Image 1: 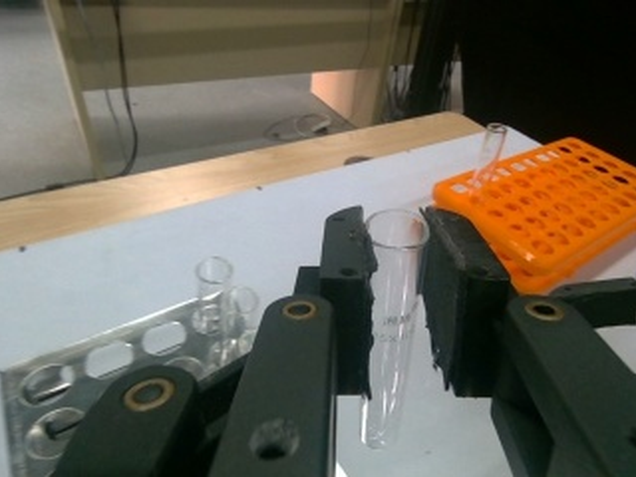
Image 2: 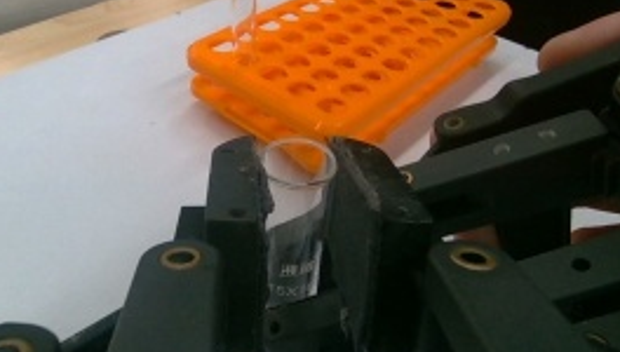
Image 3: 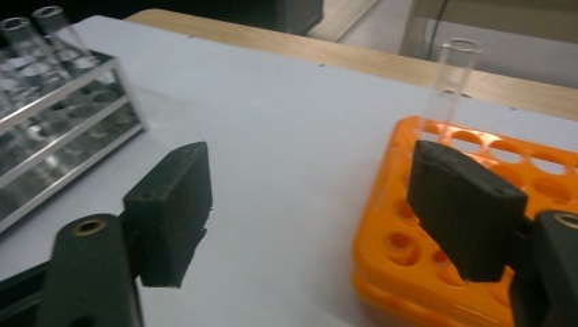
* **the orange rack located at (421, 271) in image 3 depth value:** 5.2 inches
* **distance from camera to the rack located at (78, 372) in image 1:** 7.4 inches
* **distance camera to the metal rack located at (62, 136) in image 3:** 8.4 inches
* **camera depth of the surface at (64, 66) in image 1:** 52.3 inches
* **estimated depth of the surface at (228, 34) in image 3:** 18.3 inches
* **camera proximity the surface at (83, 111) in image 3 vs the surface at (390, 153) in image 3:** The surface at (390, 153) in image 3
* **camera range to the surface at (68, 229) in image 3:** 2.6 inches
